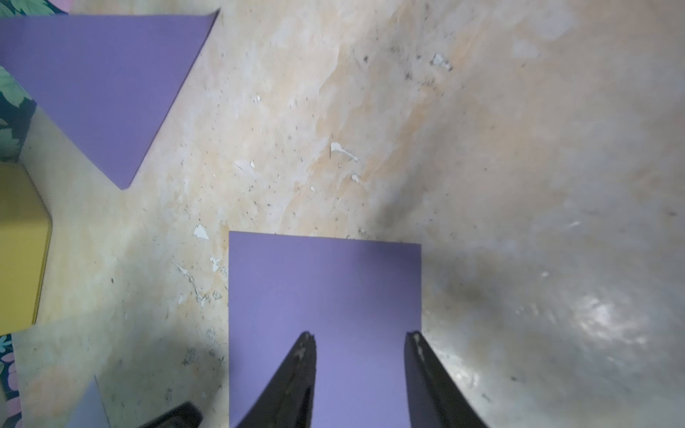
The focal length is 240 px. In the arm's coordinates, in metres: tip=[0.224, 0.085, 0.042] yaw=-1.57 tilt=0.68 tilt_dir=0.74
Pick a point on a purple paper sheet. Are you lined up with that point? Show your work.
Purple paper sheet: pixel (341, 289)
Going straight down, the gripper lands at: (387, 312)
Gap right in the image: about -0.028 m
Gap up in the image: about 0.008 m
Image right, in the arm's axes = (cos(yaw), sin(yaw)) = (cos(-1.57), sin(-1.57)) = (0.001, -1.000)
Image up, in the arm's axes = (-sin(yaw), cos(yaw)) = (1.000, 0.001)
Move = gap right * image right + gap up * image up = -0.028 * (0.001, -1.000) + 0.008 * (1.000, 0.001) = (0.008, 0.028) m
New position = tip + move = (0.224, 0.085) + (0.008, 0.028) = (0.232, 0.113) m
Distance to move = sqrt(0.008^2 + 0.028^2) = 0.029 m
Lined up (within 0.02 m)? 0.029 >= 0.02, so no
